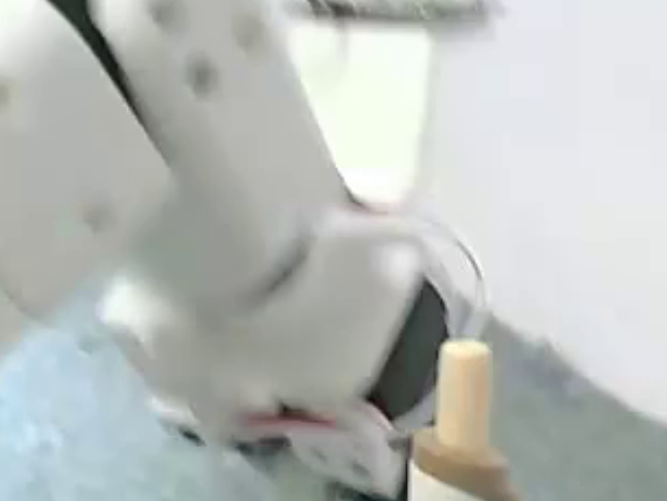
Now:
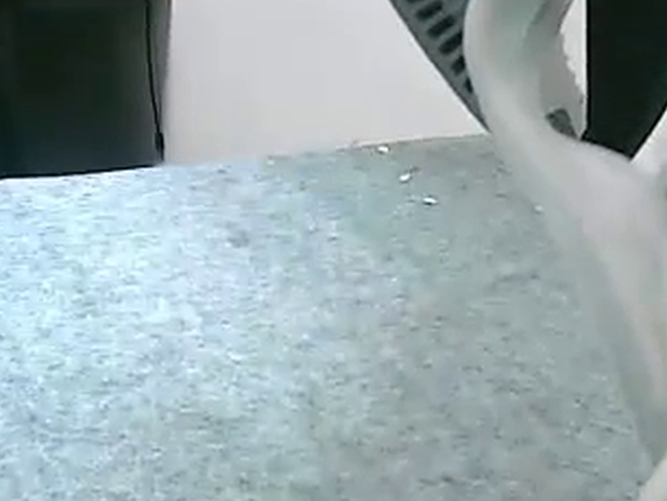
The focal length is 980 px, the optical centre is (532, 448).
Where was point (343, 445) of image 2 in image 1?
out of view
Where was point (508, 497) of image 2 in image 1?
out of view
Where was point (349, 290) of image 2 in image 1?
hidden
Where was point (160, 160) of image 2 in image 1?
out of view
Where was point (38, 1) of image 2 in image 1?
out of view
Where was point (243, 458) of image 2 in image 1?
out of view
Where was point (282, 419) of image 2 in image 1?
out of view
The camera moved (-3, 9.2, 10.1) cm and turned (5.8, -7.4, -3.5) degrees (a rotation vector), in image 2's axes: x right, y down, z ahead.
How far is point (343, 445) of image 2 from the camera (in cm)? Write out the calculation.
Same point in image 1: out of view, so can't triangulate
Depth by eye ≈ 35.9 cm
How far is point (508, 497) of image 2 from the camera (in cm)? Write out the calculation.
Same point in image 1: out of view, so can't triangulate
Depth by eye ≈ 34.4 cm
